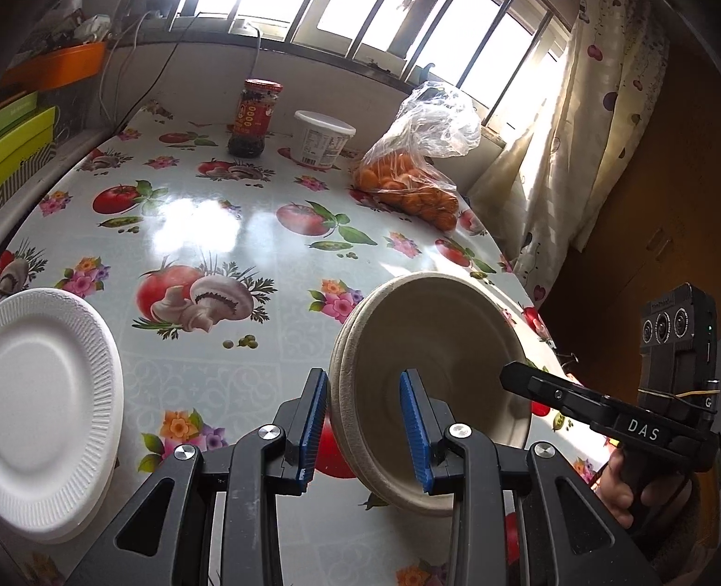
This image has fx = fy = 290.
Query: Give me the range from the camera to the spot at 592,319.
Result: 0.773 m
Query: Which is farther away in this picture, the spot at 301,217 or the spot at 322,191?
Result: The spot at 322,191
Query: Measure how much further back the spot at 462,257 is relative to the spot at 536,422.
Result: 0.202 m
